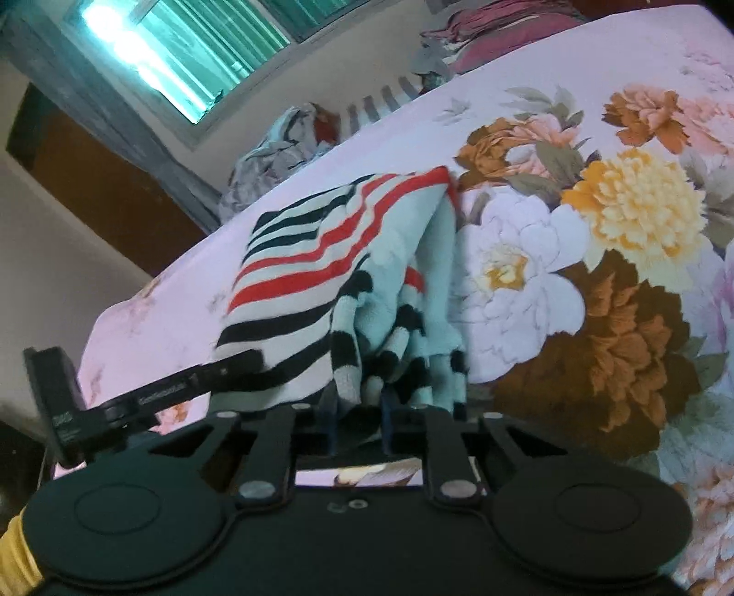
1. Is the surface at 113,237 more remote from the camera than the surface at 311,36? Return a boolean.
true
2. How much more remote from the camera is the surface at 169,249 than the surface at 532,135?
192.5cm
3. The surface at 549,161 is how far from the camera?
23.6cm
4. Camera-to-surface at 567,273 range?
18.6cm
5. Distance from the surface at 549,161 to the surface at 169,249?
253.0cm
6. Estimate the camera's range to the surface at 598,466.
5.5cm
7. Work out how far the surface at 567,273 is from the surface at 532,135.
16.4cm
8. The surface at 311,36 is how far from the surface at 598,466?
191.8cm
